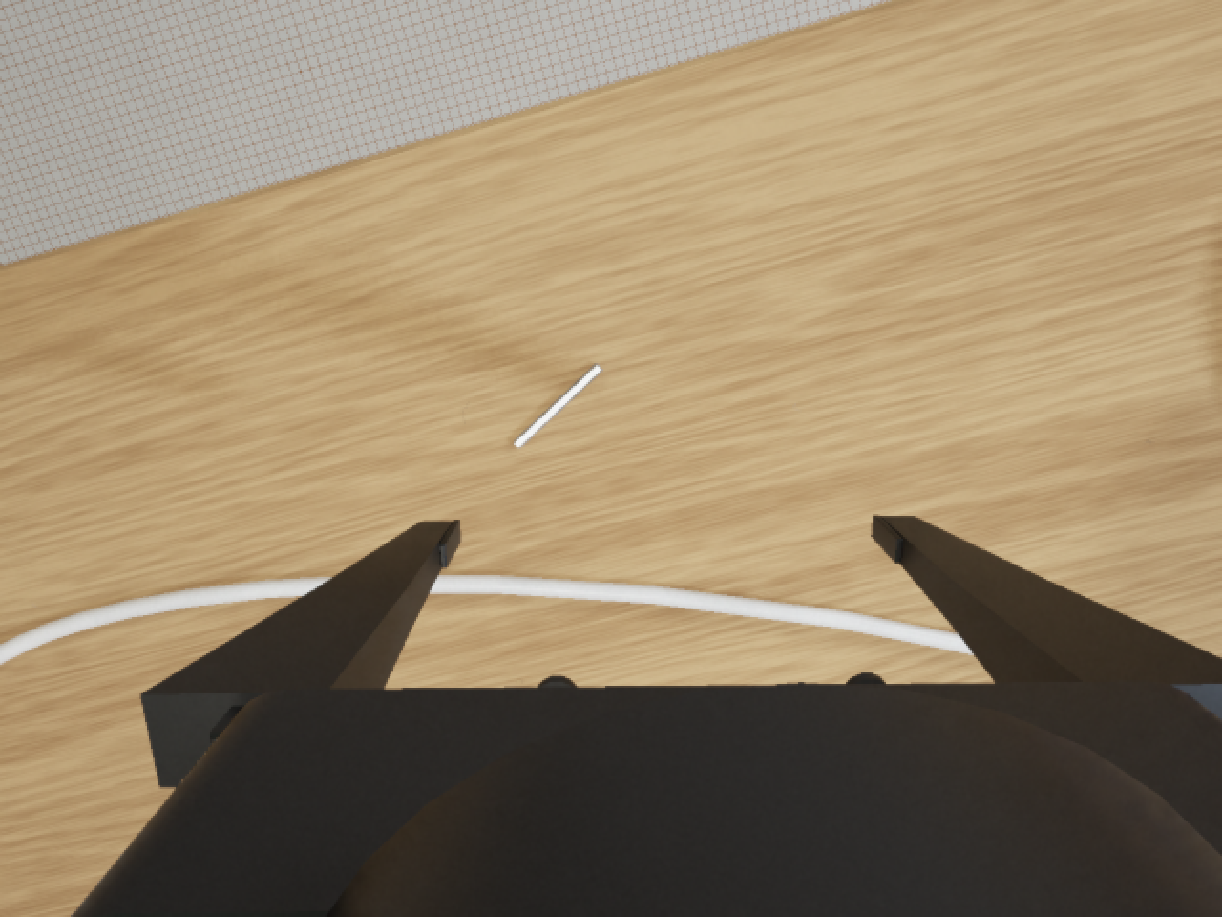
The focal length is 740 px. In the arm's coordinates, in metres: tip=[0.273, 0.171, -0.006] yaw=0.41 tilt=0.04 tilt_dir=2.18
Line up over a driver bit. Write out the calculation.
Driver bit: pixel (558, 405)
Spot straight below the gripper: (652, 457)
Gap right in the image ~ -0.028 m
Gap up in the image ~ 0.016 m
Image right, in the arm's axes = (cos(yaw), sin(yaw)) = (cos(0.41), sin(0.41)) = (0.917, 0.399)
Image up, in the arm's axes = (-sin(yaw), cos(yaw)) = (-0.399, 0.917)
Move = gap right * image right + gap up * image up = -0.028 * (0.917, 0.399) + 0.016 * (-0.399, 0.917) = (-0.032, 0.003) m
New position = tip + move = (0.273, 0.171) + (-0.032, 0.003) = (0.241, 0.174) m
Length of the move = sqrt((-0.032)**2 + 0.003**2) = 0.032 m
Lined up before the move (within 0.02 m)? 0.032 >= 0.02, so no
